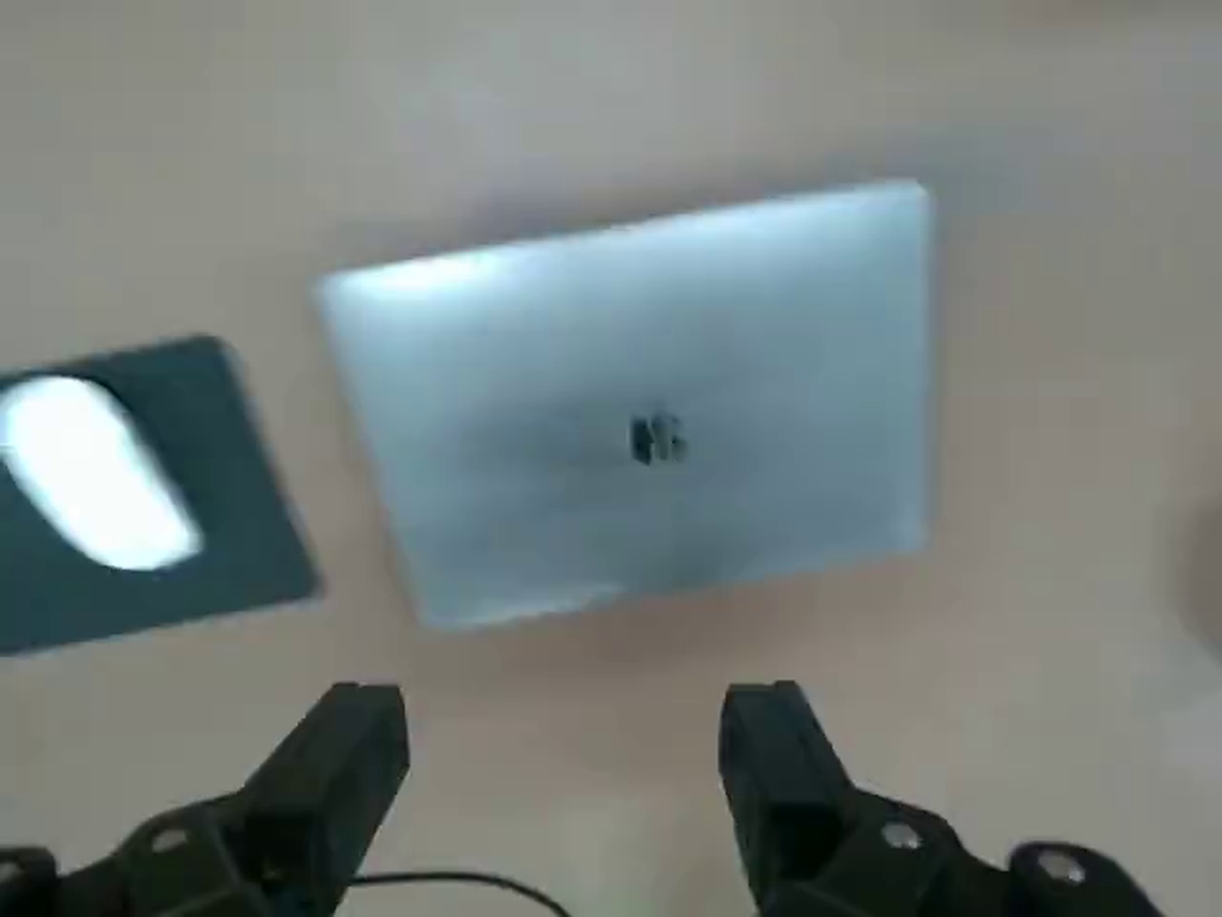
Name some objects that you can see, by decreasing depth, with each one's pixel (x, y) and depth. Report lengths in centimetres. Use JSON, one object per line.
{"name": "silver laptop", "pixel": [730, 394], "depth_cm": 40.2}
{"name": "black mouse pad", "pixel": [184, 396], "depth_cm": 39.1}
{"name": "white computer mouse", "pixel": [73, 449], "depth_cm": 37.5}

